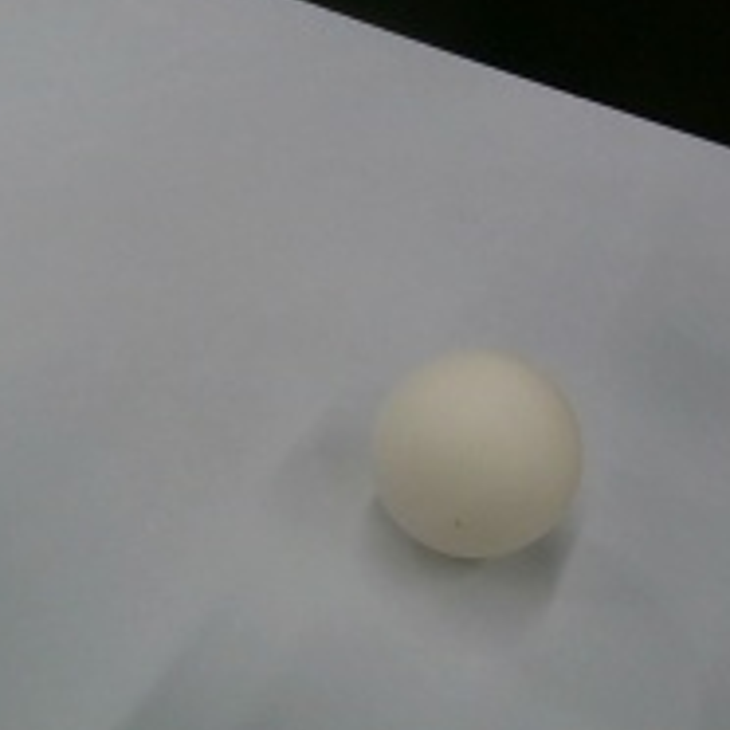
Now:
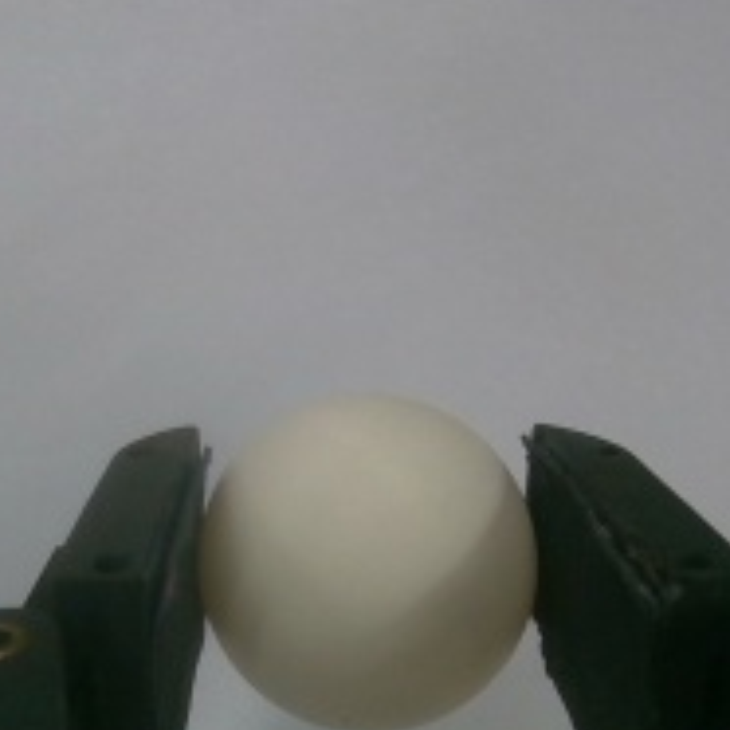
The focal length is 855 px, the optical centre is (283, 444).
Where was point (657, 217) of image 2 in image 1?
[318, 334]
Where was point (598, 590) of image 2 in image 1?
on the gripper
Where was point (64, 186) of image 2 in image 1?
out of view
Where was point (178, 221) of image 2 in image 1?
out of view
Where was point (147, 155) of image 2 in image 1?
out of view
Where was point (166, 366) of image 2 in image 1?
out of view
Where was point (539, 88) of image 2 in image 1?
[193, 209]
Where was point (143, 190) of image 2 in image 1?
out of view
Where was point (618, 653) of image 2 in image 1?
on the gripper
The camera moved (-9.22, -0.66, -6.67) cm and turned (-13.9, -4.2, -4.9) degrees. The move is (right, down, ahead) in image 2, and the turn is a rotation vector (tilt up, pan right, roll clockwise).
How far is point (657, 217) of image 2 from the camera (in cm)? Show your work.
Match in image 1: (318, 334)
Lens distortion: small
Corrected for the turn = (318, 334) rotated by (13.9, 4.2, 4.9) degrees = (405, 117)
Disparity in x = 405 - 657 = -252 px
Pixels from centre = 405 - 283 = 122 px
Depth = (focal length · move right - pixels from centre · move ahead) / disparity = (855 · (-9.22) - 122 · (-6.67)) / (-252) = (-7883.1 - (-813.74)) / (-252) = -7069.36 / (-252) = 28.1 cm
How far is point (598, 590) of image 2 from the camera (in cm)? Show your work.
Match in image 1: it moves with the camera, so can't triangulate
Depth ≈ 7.9 cm
